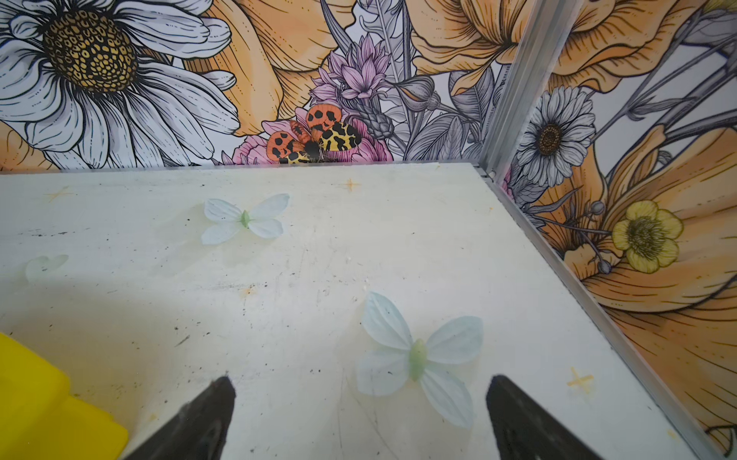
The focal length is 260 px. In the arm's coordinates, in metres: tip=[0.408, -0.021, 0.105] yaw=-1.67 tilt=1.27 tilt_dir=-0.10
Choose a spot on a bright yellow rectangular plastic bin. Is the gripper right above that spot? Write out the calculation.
Bright yellow rectangular plastic bin: at (65, 422)
Spot straight below the gripper: (356, 445)
Offset right in the picture ≈ -0.143 m
Offset up in the picture ≈ 0.000 m
Picture right, in the arm's axes = (cos(yaw), sin(yaw)) = (cos(-1.67), sin(-1.67)) = (-0.099, -0.995)
Picture up, in the arm's axes = (-sin(yaw), cos(yaw)) = (0.995, -0.099)
Move = offset right × picture right + offset up × picture up = -0.143 × (-0.099, -0.995) + 0.000 × (0.995, -0.099) = (0.014, 0.142) m
Goal = tip + move = (0.408, -0.021) + (0.014, 0.142) = (0.422, 0.121) m
Length of the move = √(0.014² + 0.142²) = 0.143 m
Lined up (within 0.02 m)? 0.143 ≥ 0.02, so no
